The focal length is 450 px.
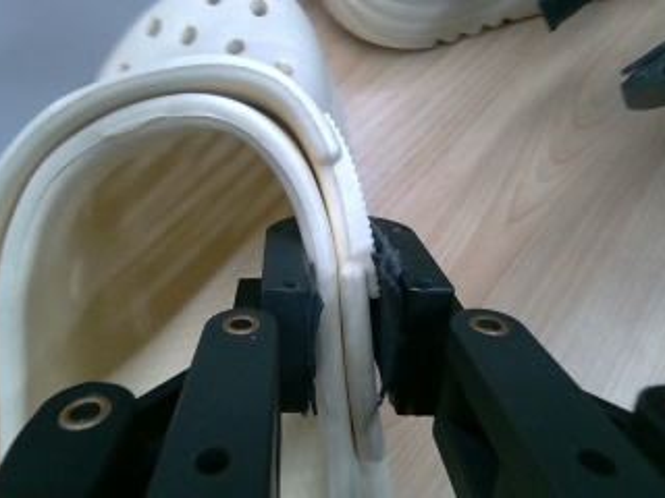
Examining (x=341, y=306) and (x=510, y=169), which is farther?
(x=510, y=169)

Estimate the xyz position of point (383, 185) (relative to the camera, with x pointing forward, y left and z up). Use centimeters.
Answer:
(22.4, -2.4, 3.1)

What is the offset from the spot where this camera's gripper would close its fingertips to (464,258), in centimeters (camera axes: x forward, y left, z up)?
(10.5, -6.2, -0.2)

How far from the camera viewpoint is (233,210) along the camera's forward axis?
0.637 ft

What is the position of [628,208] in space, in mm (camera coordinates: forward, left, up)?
(244, -150, 21)

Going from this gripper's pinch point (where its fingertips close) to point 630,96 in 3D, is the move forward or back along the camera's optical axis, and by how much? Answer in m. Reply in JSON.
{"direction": "forward", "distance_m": 0.049}

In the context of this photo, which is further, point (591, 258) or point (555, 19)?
point (591, 258)

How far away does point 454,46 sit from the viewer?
0.26 meters

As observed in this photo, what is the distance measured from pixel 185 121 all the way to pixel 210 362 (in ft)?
0.17

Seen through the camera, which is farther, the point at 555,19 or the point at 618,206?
the point at 618,206

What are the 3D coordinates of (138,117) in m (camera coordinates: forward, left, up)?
(0.090, 0.040, 0.027)

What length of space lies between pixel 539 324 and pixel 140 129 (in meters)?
0.19

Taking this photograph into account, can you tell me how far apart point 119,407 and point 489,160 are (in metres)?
0.22

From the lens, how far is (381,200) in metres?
0.22

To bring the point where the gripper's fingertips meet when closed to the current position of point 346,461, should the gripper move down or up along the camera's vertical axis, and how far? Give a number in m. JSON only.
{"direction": "down", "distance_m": 0.039}

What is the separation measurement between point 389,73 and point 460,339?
0.21m

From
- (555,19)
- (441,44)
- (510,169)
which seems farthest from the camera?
(441,44)

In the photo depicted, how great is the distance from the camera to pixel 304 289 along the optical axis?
81 mm

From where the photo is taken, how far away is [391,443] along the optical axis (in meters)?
0.18

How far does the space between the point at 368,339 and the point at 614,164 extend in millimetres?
224

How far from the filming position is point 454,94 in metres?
0.25

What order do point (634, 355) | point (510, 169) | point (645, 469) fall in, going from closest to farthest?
1. point (645, 469)
2. point (634, 355)
3. point (510, 169)

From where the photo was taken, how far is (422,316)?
0.268 feet

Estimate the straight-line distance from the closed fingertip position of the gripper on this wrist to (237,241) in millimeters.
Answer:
95

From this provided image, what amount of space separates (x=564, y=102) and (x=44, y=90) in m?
0.27

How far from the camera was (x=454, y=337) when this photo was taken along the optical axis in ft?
0.24

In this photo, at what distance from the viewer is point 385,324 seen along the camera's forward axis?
0.09 meters
